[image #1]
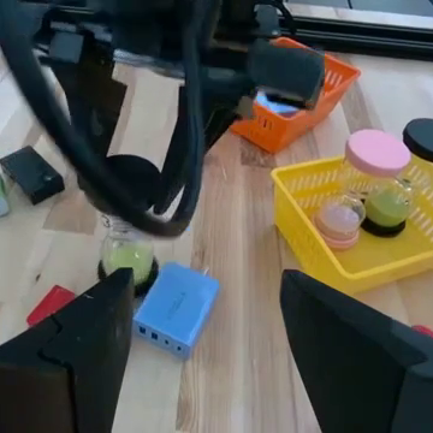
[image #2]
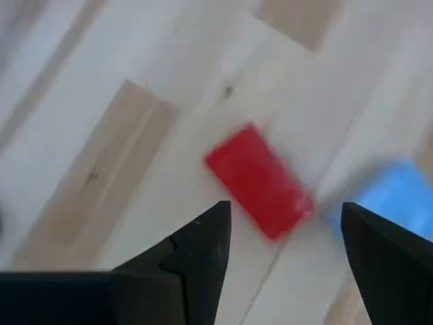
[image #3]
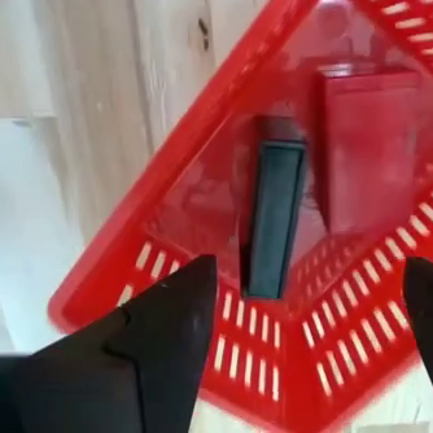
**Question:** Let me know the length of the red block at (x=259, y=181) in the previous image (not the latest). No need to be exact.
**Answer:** 6 centimeters

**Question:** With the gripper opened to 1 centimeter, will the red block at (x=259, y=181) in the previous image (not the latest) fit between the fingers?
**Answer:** no

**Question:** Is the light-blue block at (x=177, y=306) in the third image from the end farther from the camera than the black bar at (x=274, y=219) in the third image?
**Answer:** yes

